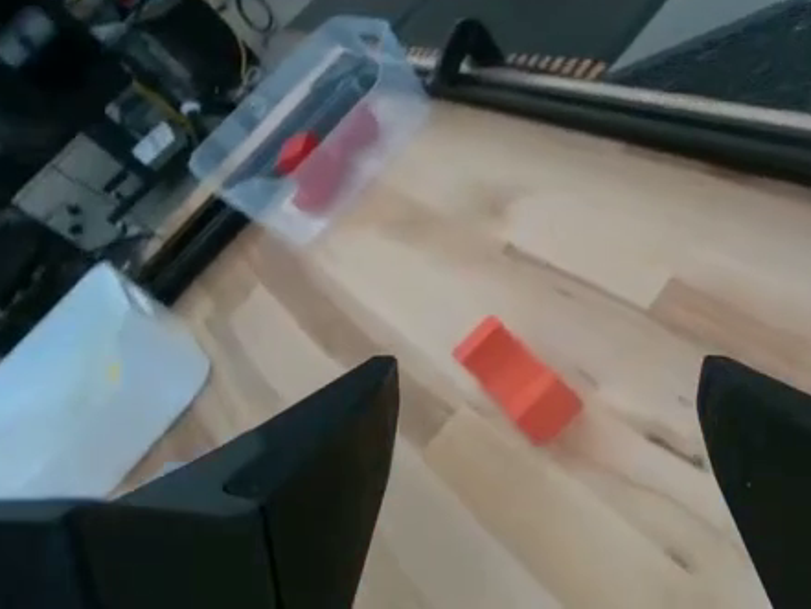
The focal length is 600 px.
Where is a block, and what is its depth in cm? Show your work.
Pixel: (515, 379)
Opposite edges: (470, 333), (565, 428)
Size in pixels = sqrt((565 - 470)^2 + (428 - 333)^2) = 134 px
Physical size: about 6.7 cm
Depth = focal length * physical size / size in pixels = 600 * 6.7 / 134 = 30.0 cm
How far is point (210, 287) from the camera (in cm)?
54.9
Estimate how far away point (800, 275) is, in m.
0.271
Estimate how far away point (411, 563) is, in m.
0.285
